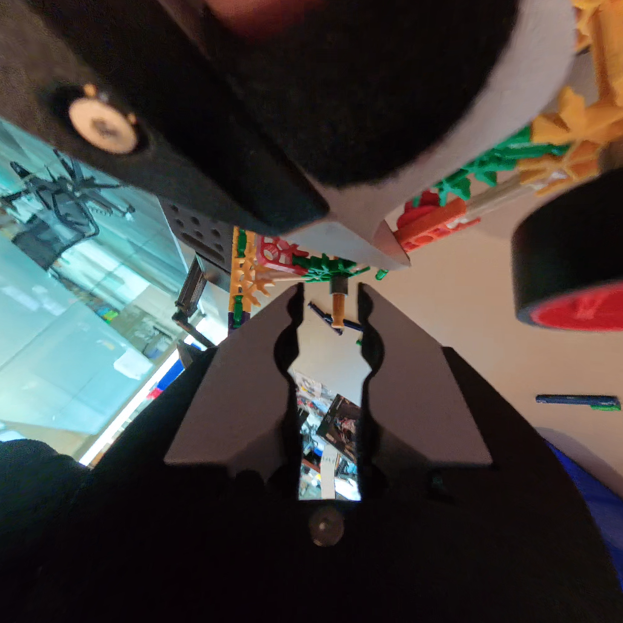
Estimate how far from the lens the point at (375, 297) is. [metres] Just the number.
0.117
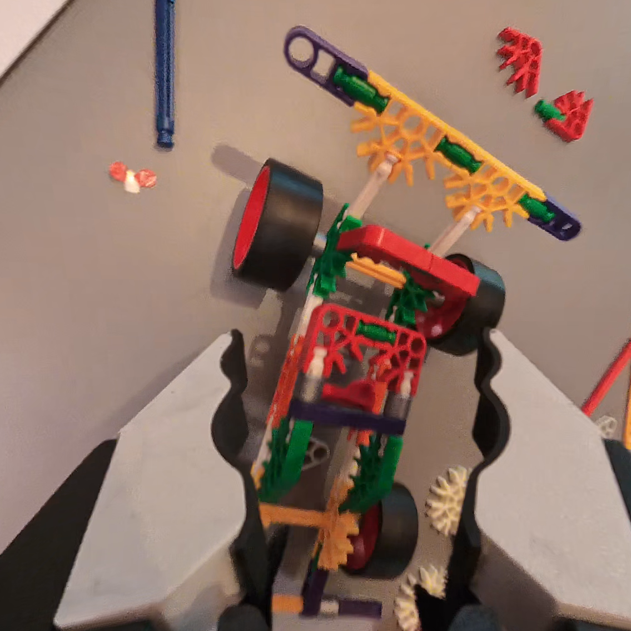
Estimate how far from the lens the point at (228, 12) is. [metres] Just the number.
0.189
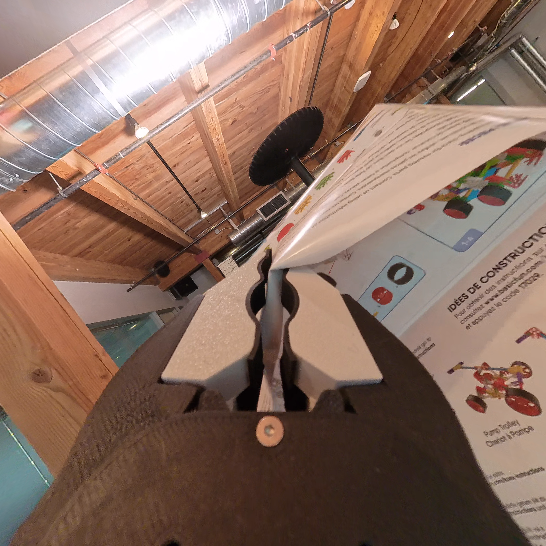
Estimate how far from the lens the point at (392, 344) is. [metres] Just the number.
0.074
